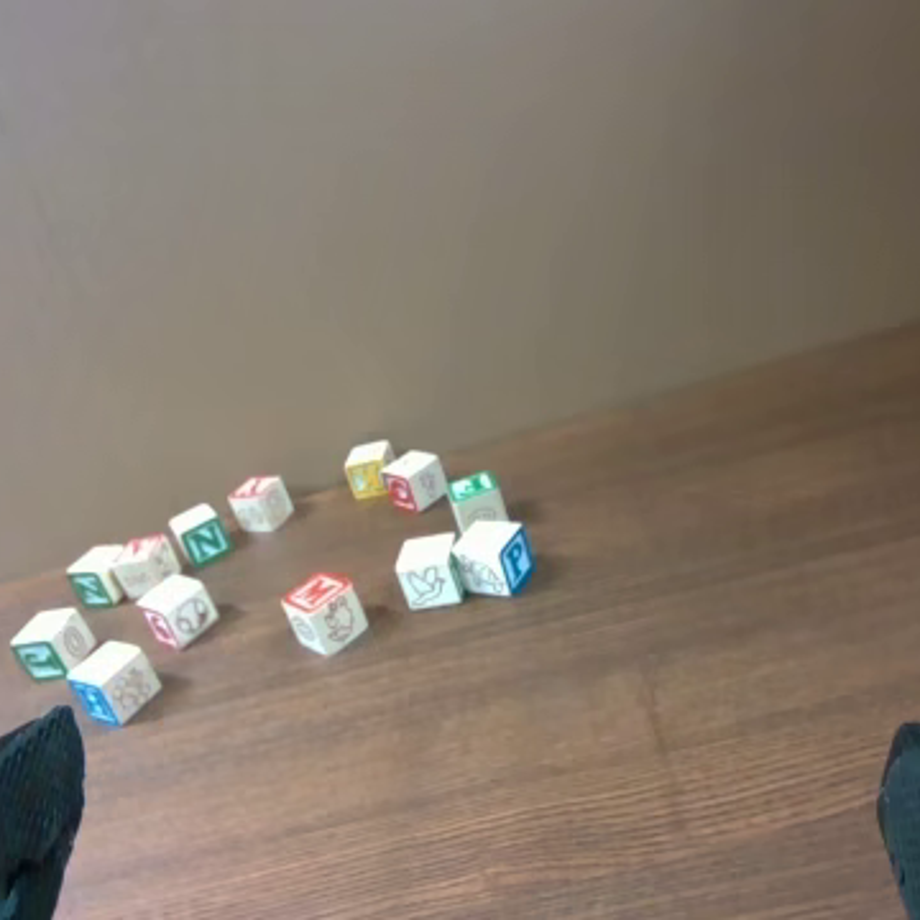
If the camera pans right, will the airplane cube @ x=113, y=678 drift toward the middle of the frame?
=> no
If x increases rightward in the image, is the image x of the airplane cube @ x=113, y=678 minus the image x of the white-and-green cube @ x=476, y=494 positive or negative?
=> negative
